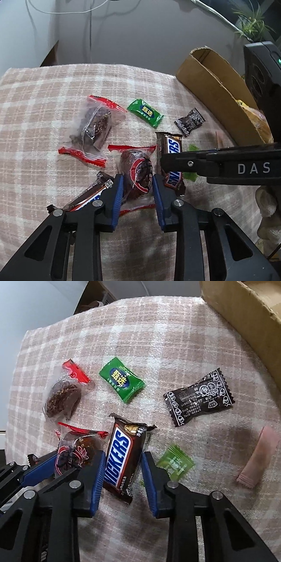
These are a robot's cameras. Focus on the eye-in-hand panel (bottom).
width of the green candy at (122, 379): 0.022 metres
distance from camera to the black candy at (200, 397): 0.097 metres
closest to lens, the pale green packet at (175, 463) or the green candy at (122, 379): The pale green packet
